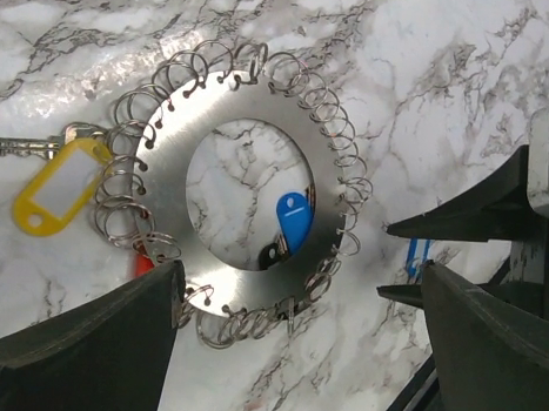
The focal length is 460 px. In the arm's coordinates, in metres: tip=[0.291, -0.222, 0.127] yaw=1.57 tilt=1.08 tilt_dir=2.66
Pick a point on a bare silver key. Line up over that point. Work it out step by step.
Bare silver key: at (47, 148)
Where the gripper would land: (164, 255)
Gap right in the picture ≈ -0.054 m
Gap up in the picture ≈ 0.049 m
Picture right, in the arm's axes = (cos(yaw), sin(yaw)) = (cos(1.57), sin(1.57)) = (0.001, 1.000)
Picture up, in the arm's axes = (-sin(yaw), cos(yaw)) = (-1.000, 0.001)
Move = gap right × picture right + gap up × picture up = -0.054 × (0.001, 1.000) + 0.049 × (-1.000, 0.001) = (-0.049, -0.054) m
Goal = tip + move = (0.291, -0.222) + (-0.049, -0.054) = (0.242, -0.276) m
Length of the move = √((-0.049)² + (-0.054)²) = 0.073 m
Already lined up (within 0.02 m)? 0.073 ≥ 0.02, so no
